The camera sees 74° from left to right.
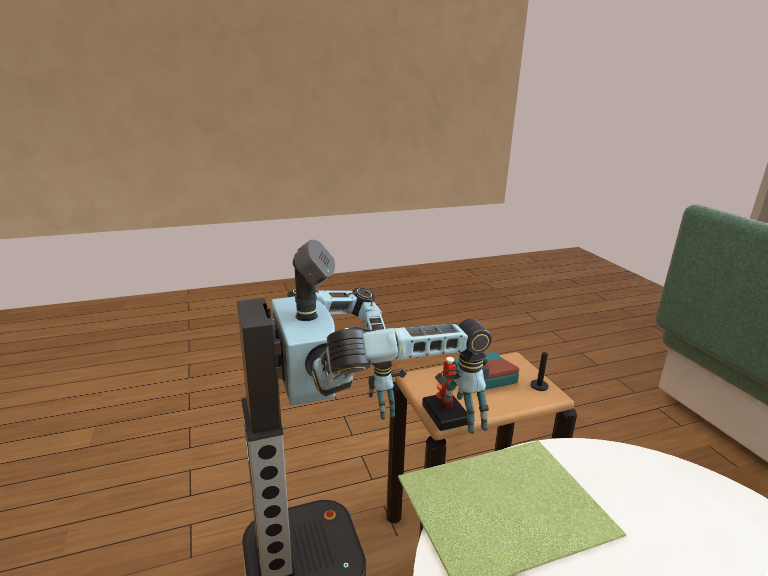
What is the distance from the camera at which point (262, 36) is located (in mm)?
6046

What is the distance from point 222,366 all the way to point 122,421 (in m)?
0.738

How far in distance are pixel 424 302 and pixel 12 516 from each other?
3.213 meters

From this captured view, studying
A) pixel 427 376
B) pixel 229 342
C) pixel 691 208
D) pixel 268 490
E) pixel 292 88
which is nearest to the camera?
pixel 268 490

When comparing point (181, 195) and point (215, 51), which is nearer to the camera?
point (215, 51)

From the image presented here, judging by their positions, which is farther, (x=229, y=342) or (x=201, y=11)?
(x=201, y=11)

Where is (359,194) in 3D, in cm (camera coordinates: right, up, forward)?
(-35.1, 133.8, 722.7)

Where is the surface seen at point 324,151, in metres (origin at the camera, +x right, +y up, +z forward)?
(-0.804, 1.844, 6.823)

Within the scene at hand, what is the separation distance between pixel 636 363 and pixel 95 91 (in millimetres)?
6140

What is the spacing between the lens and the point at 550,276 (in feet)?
17.238

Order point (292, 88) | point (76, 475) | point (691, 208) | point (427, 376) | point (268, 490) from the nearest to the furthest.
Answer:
point (268, 490) < point (427, 376) < point (76, 475) < point (691, 208) < point (292, 88)

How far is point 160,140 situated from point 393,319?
3910 millimetres

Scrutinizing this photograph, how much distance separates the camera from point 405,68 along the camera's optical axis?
6.764 meters

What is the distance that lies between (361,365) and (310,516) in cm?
127.5

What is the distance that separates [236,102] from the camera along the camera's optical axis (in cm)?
622.6

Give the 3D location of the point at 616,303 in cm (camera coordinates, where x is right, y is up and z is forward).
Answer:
(215.2, -14.3, 467.5)

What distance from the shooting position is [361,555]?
1.925 metres

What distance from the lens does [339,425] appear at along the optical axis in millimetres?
2995

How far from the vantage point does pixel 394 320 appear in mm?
4257

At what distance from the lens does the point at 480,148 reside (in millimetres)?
7596

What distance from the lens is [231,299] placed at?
4563mm

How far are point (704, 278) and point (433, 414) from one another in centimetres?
189.5

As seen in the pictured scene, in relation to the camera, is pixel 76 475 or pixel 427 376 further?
pixel 76 475
